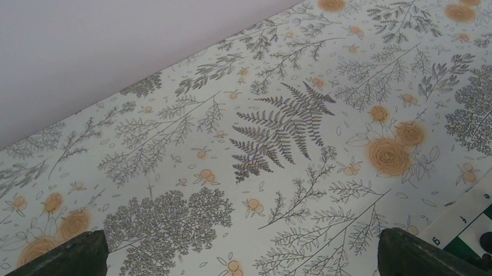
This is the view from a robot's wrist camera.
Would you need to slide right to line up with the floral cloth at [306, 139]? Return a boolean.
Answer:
True
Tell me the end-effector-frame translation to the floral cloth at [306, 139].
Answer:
2.9 in right, 2.5 in down, 8.8 in forward
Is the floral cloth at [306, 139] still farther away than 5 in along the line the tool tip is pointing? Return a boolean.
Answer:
True
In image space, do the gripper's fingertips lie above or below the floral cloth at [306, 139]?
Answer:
Below
